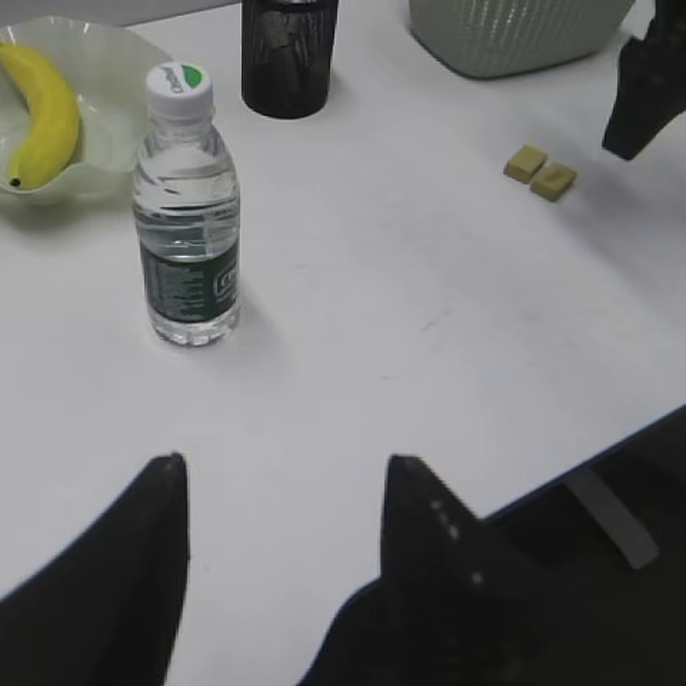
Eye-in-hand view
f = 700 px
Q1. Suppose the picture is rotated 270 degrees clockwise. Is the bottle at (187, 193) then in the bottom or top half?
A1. Bottom

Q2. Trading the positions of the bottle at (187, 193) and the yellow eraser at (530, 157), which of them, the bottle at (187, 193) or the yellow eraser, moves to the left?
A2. The yellow eraser

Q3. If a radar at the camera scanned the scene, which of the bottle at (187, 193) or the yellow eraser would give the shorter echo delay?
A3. The bottle

